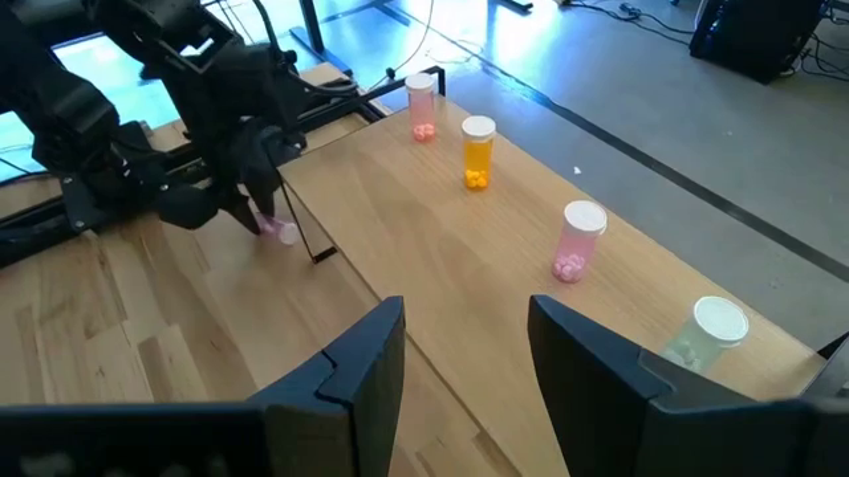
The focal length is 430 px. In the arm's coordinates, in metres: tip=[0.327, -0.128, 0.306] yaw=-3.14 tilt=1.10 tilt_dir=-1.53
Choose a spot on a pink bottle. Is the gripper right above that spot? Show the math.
Pink bottle: pixel (585, 216)
Spot straight below the gripper: below the picture
Offset right in the picture ≈ 0.078 m
Offset up in the picture ≈ 0.135 m
Picture right, in the arm's axes = (cos(yaw), sin(yaw)) = (cos(-3.14), sin(-3.14)) = (-1.000, -0.002)
Picture up, in the arm's axes = (-sin(yaw), cos(yaw)) = (0.002, -1.000)
Move = offset right * picture right + offset up * picture up = 0.078 * (-1.000, -0.002) + 0.135 * (0.002, -1.000) = (-0.078, -0.135) m
Target = tip + move = (0.327, -0.128) + (-0.078, -0.135) = (0.249, -0.263) m
Distance to move = sqrt((-0.078)^2 + (-0.135)^2) = 0.156 m
Lined up (within 0.02 m)? 0.156 >= 0.02, so no
